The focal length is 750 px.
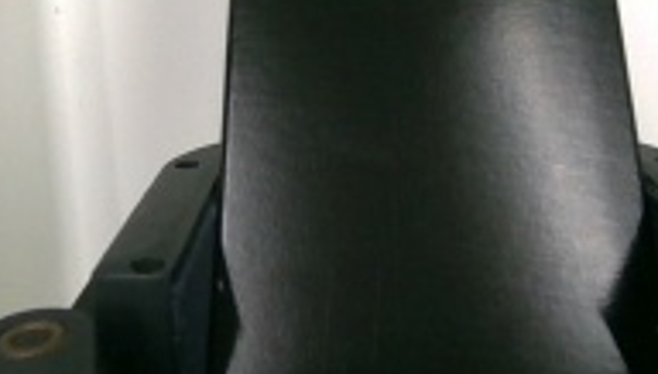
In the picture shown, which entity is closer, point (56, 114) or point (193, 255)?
point (193, 255)

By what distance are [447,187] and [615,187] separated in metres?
0.02

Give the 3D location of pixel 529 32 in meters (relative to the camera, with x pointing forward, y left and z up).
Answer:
(0.088, -0.024, 0.019)

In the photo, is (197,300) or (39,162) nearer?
(197,300)

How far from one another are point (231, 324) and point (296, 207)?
0.01m

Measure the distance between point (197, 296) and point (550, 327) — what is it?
1.50 inches

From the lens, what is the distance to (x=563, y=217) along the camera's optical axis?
84 mm

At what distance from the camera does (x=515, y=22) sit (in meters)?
0.09

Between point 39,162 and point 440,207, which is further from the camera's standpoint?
point 39,162

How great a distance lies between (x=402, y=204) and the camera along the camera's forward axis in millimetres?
85

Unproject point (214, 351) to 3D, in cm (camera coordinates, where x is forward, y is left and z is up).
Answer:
(8.3, 1.2, -1.8)

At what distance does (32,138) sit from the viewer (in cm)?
16.6

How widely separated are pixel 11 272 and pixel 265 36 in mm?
97

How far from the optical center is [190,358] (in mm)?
77

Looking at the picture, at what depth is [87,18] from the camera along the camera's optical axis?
170 mm

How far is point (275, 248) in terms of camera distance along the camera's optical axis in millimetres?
84

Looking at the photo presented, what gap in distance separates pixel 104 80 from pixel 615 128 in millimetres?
121

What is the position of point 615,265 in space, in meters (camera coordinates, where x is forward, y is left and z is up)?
(0.082, -0.032, -0.009)

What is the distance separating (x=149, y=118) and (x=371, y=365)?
0.11 meters

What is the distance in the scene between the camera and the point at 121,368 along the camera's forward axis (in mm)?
74

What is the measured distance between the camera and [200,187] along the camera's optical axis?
3.49 inches
